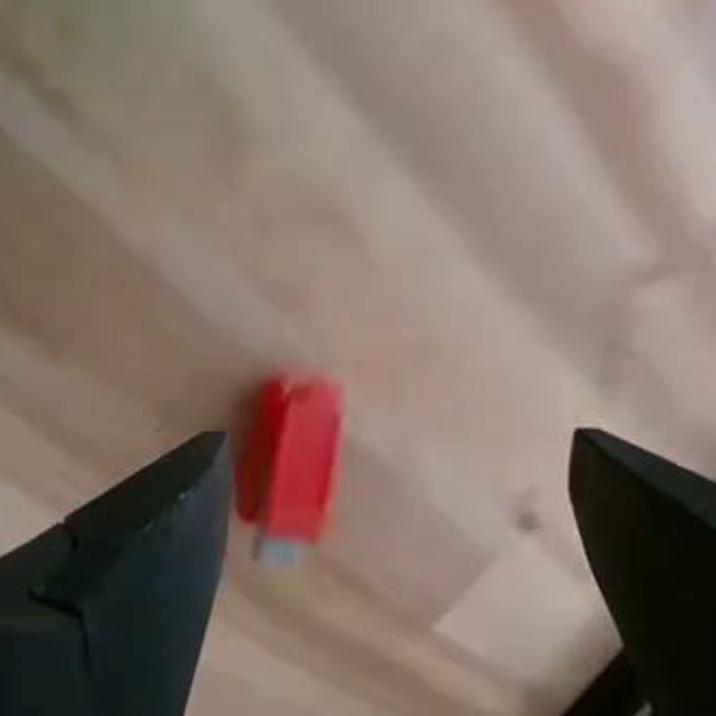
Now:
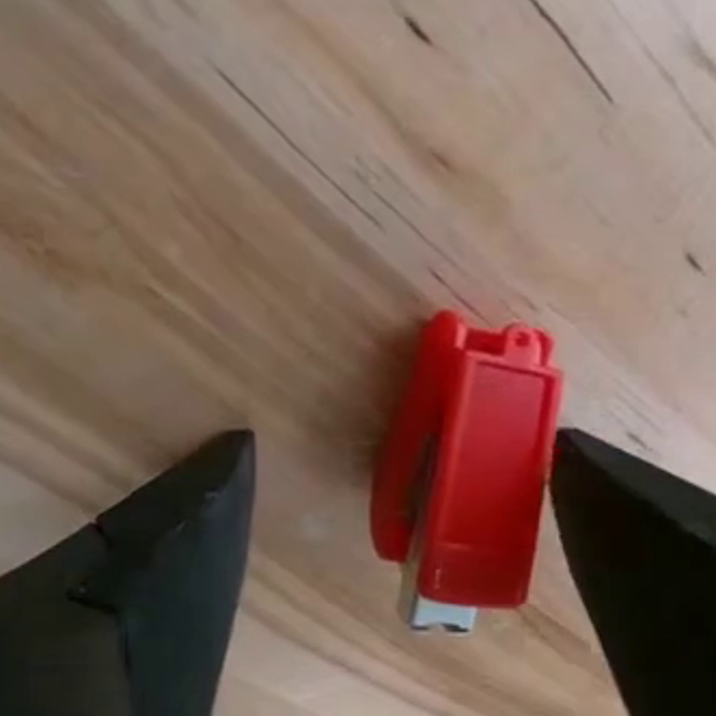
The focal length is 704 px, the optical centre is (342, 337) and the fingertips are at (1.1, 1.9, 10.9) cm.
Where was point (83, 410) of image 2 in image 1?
[60, 439]
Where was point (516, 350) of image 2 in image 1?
[318, 397]
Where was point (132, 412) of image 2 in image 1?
[92, 440]
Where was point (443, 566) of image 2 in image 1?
[277, 525]
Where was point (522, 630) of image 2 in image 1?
[321, 566]
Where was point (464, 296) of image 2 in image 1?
[287, 366]
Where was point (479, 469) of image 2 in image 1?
[297, 462]
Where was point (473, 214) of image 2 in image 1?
[291, 319]
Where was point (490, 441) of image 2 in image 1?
[303, 446]
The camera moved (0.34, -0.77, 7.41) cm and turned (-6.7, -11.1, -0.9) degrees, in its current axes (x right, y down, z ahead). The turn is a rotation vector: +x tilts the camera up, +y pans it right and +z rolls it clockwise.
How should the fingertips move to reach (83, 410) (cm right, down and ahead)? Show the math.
In image 1: (60, 439)
Lens distortion: small
Without the rotation = (60, 439) rotated by (6.7, 11.1, 0.9) degrees = (210, 349)
Shift in x = 210 − 83 = 127 px
Pixels from centre = 210 − 342 = -132 px
Depth = (focal length × move right − pixels from centre × move ahead) / shift = (704 × 0.34 − (-132) × 7.41) / 127 = (239.36 − (-978.12)) / 127 = 1217.48 / 127 = 9.6 cm
Right of the camera = (x − centre x) × depth / focal length = (83 − 342) × 9.6 / 704 = -3.5 cm
Down from the camera = (y − centre y) × depth / focal length = (410 − 337) × 9.6 / 704 = 1.0 cm
From the fingertips = (right, down, depth) − fingertips = (-3.5, 1.0, 9.6) − (1.1, 1.9, 10.9) = (-4.6, -0.9, -1.3) cm
Would closing now pinch that exact spot? maybe
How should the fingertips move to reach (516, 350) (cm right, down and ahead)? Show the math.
In image 1: (318, 397)
Lens distortion: small
Without the rotation = (318, 397) rotated by (6.7, 11.1, 0.9) degrees = (455, 315)
Shift in x = 455 − 516 = -61 px
Pixels from centre = 455 − 342 = 113 px
Depth = (focal length × move right − pixels from centre × move ahead) / shift = (704 × 0.34 − 113 × 7.41) / (-61) = (239.36 − 837.33) / (-61) = -597.97 / (-61) = 9.8 cm
Right of the camera = (x − centre x) × depth / focal length = (516 − 342) × 9.8 / 704 = 2.4 cm
Down from the camera = (y − centre y) × depth / focal length = (350 − 337) × 9.8 / 704 = 0.2 cm
From the fingertips = (right, down, depth) − fingertips = (2.4, 0.2, 9.8) − (1.1, 1.9, 10.9) = (1.3, -1.7, -1.1) cm
Would closing now pinch that exact spot? no
